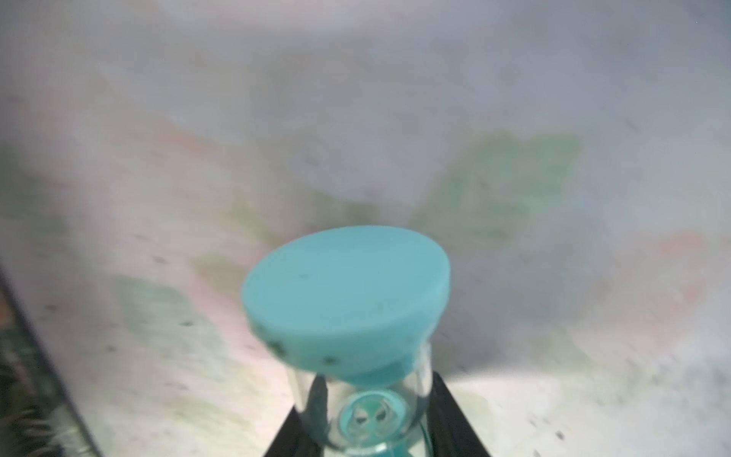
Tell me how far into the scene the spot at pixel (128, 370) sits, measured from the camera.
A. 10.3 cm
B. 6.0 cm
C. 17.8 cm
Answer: A
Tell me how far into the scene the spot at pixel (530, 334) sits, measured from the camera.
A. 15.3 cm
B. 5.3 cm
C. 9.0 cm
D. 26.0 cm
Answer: C
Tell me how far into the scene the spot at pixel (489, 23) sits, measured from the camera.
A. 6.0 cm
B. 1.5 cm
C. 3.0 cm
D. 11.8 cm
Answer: A
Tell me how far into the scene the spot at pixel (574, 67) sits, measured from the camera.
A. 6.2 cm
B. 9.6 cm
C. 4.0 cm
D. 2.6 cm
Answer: A
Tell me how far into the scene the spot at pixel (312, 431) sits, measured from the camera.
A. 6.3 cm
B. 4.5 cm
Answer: A
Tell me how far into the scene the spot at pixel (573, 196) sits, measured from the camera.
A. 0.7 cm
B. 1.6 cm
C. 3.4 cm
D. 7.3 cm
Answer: D
